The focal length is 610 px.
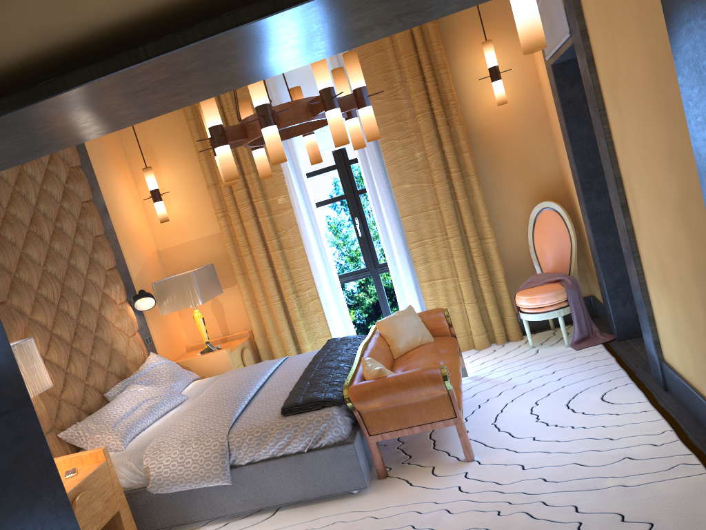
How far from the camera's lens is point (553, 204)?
520 centimetres

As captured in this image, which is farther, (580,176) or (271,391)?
(580,176)

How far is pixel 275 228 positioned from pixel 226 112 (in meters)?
1.13

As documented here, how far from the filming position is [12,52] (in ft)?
4.55

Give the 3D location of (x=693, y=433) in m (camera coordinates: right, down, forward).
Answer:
(1.76, 0.81, 3.17)

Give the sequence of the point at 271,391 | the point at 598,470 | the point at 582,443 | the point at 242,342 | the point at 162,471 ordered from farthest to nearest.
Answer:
the point at 242,342 > the point at 271,391 > the point at 162,471 > the point at 582,443 > the point at 598,470

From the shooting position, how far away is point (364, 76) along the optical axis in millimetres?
5334

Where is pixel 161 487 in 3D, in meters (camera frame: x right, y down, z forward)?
(-1.12, 1.23, 3.59)

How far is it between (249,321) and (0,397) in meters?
3.68

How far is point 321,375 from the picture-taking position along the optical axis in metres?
4.01

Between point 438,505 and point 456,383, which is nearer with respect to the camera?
point 438,505

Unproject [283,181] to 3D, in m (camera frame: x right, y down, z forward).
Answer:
(-0.64, -0.89, 5.62)

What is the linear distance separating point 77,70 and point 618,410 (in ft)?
11.0

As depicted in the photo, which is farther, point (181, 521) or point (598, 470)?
point (181, 521)

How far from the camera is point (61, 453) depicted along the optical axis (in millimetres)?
3985

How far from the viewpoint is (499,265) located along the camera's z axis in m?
5.39

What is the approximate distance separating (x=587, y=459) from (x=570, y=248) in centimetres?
238

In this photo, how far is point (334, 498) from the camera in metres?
3.59

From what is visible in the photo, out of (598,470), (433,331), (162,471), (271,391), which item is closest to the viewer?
(598,470)

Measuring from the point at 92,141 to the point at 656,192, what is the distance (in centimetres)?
464

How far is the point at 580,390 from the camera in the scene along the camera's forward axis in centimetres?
405

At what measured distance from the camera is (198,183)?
5903mm

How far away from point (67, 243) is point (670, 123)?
4067mm
